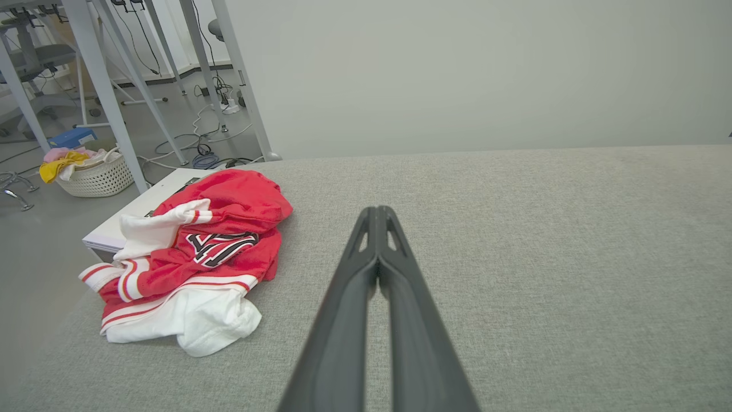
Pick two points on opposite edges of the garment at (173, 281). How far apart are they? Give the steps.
Real size ≈ 18.3 cm
Edge pixels: (103, 314), (278, 233)
Size in pixels = √((278 - 103)² + (314 - 233)²) = 193 px
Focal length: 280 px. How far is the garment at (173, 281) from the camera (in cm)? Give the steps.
Distance from the camera = focal length · real size / size in pixels = 280 · 18.3 / 193 = 26.5 cm
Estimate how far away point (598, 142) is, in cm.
64.4
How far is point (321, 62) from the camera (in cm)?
59.5
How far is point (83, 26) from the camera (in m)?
0.72
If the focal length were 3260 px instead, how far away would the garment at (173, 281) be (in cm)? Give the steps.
Distance from the camera = focal length · real size / size in pixels = 3260 · 18.3 / 193 = 309.1 cm
